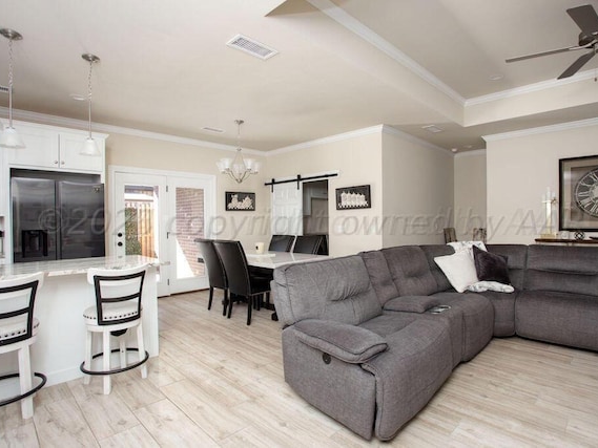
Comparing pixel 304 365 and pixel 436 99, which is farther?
pixel 436 99

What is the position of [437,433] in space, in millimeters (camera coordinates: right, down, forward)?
(793, 1200, 1863)

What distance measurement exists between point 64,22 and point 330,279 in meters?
2.67

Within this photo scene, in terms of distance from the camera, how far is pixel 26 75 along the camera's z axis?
3.30 meters

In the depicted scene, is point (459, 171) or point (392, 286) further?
point (459, 171)

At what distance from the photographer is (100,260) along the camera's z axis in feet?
9.91

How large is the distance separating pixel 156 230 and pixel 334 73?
3.93 m

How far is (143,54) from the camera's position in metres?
2.88

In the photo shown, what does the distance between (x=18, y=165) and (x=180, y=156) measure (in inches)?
91.4

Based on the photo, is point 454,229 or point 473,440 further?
point 454,229

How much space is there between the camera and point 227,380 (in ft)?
8.50

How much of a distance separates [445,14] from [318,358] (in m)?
2.97

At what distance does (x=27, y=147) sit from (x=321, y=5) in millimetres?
3564

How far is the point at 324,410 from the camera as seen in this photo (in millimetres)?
1992

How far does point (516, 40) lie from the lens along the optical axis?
3201 millimetres

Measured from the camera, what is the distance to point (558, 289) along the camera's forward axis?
3.27 metres

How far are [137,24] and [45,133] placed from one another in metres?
2.37

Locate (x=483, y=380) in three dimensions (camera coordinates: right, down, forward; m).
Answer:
(1.40, 1.18, 2.45)

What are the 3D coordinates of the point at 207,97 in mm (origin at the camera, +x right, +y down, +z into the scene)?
(-1054, -1472, 3871)

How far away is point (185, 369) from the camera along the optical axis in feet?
9.17

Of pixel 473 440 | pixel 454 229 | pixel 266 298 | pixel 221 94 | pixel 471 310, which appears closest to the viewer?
pixel 473 440

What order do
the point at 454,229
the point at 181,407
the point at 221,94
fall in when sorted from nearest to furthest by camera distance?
the point at 181,407 < the point at 221,94 < the point at 454,229

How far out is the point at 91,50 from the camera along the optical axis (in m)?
2.82
